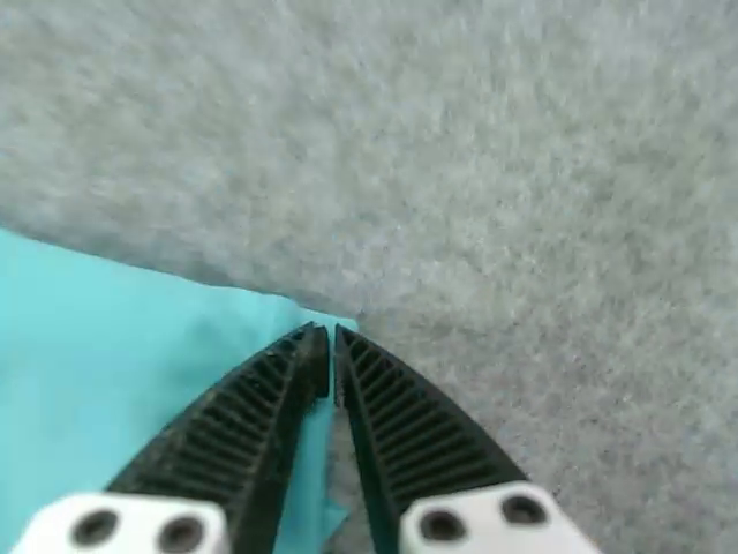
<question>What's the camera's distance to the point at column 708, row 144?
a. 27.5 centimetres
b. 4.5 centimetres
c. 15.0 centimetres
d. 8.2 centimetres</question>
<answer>c</answer>
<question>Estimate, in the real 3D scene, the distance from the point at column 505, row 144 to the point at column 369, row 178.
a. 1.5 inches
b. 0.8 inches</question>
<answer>a</answer>
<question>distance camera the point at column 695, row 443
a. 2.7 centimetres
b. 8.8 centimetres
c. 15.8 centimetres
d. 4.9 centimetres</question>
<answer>c</answer>
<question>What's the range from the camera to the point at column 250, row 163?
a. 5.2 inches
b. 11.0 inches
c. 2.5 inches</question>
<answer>a</answer>
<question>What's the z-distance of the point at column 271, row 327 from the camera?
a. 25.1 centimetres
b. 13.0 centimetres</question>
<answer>b</answer>
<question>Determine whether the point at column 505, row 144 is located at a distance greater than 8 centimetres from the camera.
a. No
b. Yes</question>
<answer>b</answer>
